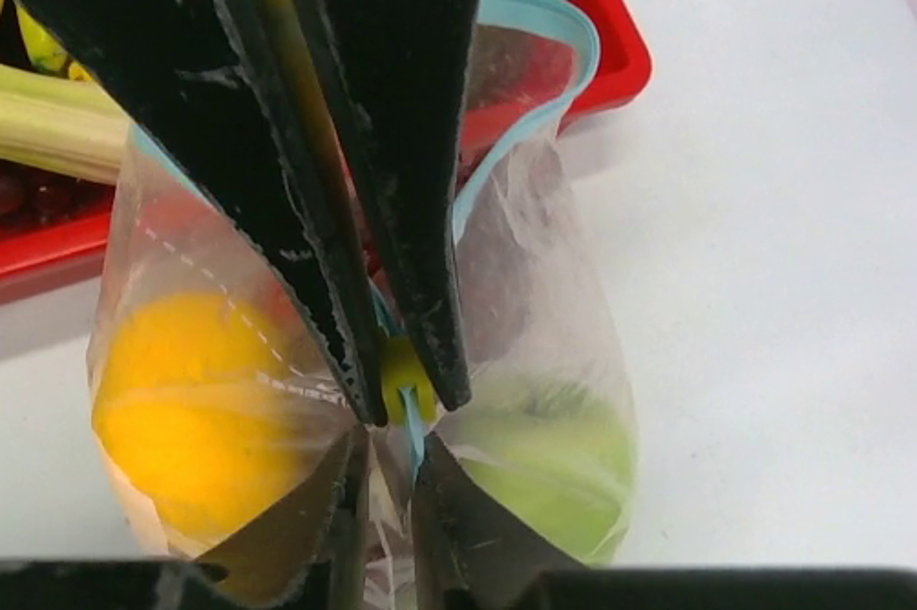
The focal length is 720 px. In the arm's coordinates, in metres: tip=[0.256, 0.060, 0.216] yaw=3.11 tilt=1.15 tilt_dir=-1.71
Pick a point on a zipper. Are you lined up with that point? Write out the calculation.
Zipper: at (411, 422)
Where the gripper would land if it went straight down: (387, 443)
Error right in the image ≈ -0.002 m
Error up in the image ≈ 0.000 m
Image right, in the arm's axes = (cos(yaw), sin(yaw)) = (cos(3.11), sin(3.11)) = (-1.000, 0.032)
Image up, in the arm's axes = (-sin(yaw), cos(yaw)) = (-0.032, -1.000)
Move = error right * image right + error up * image up = -0.002 * (-1.000, 0.032) + 0.000 * (-0.032, -1.000) = (0.002, 0.000) m
New position = tip + move = (0.256, 0.060) + (0.002, 0.000) = (0.258, 0.060) m
Distance to move = sqrt(0.002^2 + 0.000^2) = 0.002 m
Lined up (within 0.02 m)? 0.002 < 0.02, so yes
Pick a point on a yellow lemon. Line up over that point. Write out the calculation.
Yellow lemon: at (194, 404)
Where the gripper would land if it went straight down: (387, 443)
Error right in the image ≈ -0.041 m
Error up in the image ≈ 0.015 m
Image right, in the arm's axes = (cos(yaw), sin(yaw)) = (cos(3.11), sin(3.11)) = (-1.000, 0.032)
Image up, in the arm's axes = (-sin(yaw), cos(yaw)) = (-0.032, -1.000)
Move = error right * image right + error up * image up = -0.041 * (-1.000, 0.032) + 0.015 * (-0.032, -1.000) = (0.041, -0.016) m
New position = tip + move = (0.256, 0.060) + (0.041, -0.016) = (0.297, 0.044) m
Distance to move = sqrt(0.041^2 + (-0.016)^2) = 0.044 m
Lined up already (within 0.02 m)? 0.044 >= 0.02, so no
